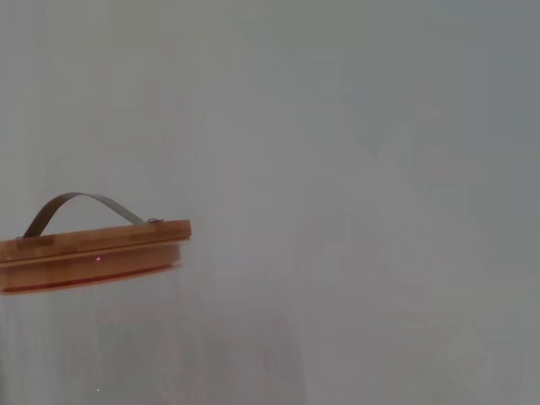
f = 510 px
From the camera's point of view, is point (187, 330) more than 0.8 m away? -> nope
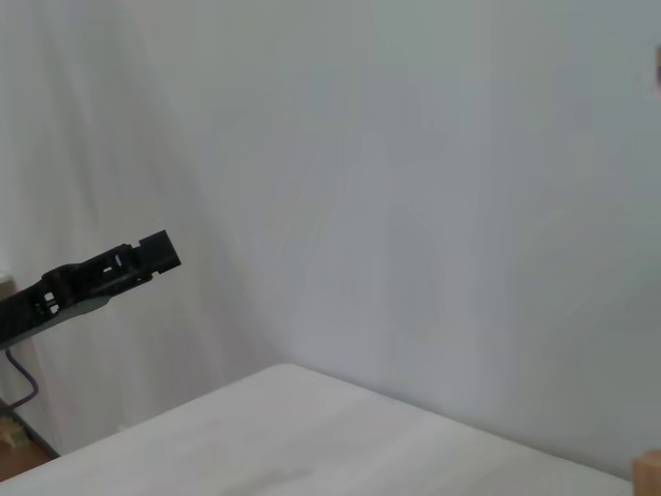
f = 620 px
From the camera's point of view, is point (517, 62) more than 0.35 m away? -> yep
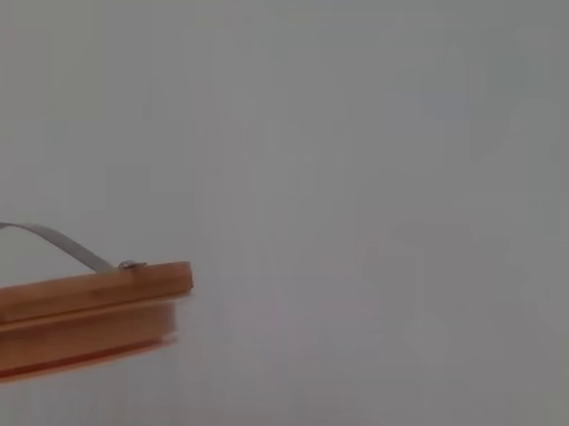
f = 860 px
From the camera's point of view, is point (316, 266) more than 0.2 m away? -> yep
